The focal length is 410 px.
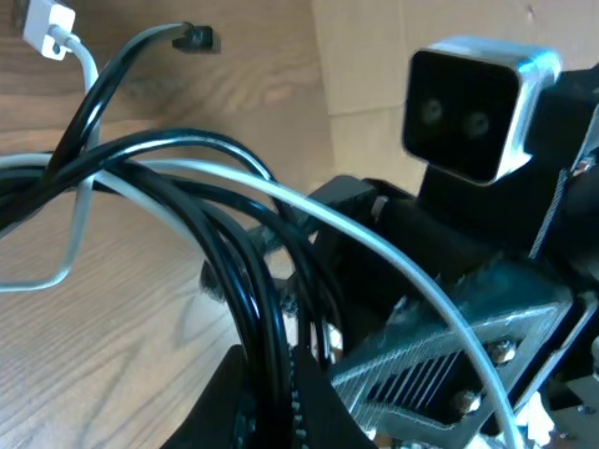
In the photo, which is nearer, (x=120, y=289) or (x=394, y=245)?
(x=394, y=245)

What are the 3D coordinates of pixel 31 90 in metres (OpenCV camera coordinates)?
(-0.196, -0.098, 0.282)

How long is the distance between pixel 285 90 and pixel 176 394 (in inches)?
19.29

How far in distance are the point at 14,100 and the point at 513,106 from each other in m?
0.307

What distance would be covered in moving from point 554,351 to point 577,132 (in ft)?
0.239

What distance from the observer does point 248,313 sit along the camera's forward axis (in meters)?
0.082

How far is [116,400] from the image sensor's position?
34.8 cm

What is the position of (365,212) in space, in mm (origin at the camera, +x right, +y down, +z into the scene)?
(27, -5, 169)

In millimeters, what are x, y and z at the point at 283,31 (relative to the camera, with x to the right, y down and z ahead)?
(-27, -322, 675)

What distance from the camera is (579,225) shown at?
0.527 ft

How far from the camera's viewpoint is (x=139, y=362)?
373 millimetres

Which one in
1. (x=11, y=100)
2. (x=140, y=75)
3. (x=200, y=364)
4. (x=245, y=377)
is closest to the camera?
(x=245, y=377)

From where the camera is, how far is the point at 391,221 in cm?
16.1

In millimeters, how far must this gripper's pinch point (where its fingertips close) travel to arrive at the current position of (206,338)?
401

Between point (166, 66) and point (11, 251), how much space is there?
0.243m

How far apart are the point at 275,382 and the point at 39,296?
10.97 inches

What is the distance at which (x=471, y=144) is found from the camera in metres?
0.133

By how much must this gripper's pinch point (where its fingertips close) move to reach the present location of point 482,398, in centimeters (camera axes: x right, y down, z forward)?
(6.3, 1.9, 3.2)

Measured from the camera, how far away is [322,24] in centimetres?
80.0

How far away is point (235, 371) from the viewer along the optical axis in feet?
0.253

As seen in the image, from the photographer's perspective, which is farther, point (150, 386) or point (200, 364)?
point (200, 364)

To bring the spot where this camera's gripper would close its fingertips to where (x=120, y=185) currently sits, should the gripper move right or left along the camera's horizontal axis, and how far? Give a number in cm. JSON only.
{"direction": "left", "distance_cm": 3.2}

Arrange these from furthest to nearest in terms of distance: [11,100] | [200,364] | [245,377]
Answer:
[200,364], [11,100], [245,377]

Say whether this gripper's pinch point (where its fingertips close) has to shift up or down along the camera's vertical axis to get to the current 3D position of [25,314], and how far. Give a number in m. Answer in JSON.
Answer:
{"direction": "down", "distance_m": 0.031}

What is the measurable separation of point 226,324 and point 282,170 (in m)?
0.272

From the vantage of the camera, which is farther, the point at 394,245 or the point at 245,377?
the point at 394,245

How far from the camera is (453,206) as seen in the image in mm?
163
